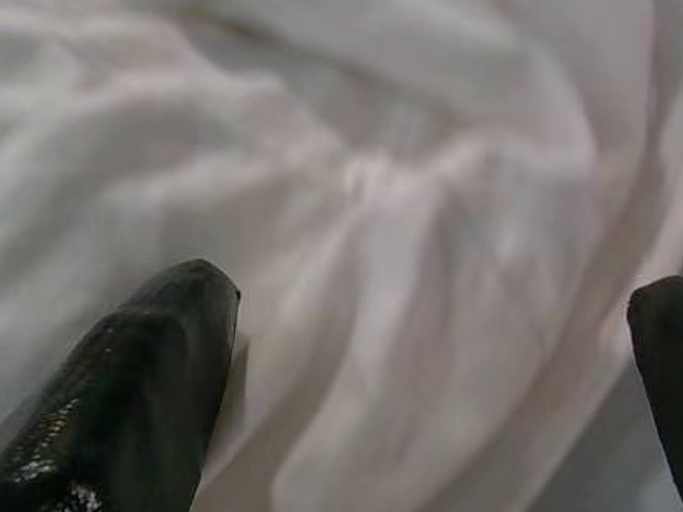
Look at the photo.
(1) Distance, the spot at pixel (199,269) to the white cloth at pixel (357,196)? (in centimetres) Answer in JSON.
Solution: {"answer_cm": 4.3}
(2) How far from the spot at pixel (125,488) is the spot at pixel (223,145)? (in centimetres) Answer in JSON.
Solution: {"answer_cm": 7.5}
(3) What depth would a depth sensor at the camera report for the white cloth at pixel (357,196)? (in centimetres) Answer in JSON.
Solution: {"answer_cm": 12.8}
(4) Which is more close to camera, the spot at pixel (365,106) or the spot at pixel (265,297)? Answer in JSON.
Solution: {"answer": "spot at pixel (265,297)"}
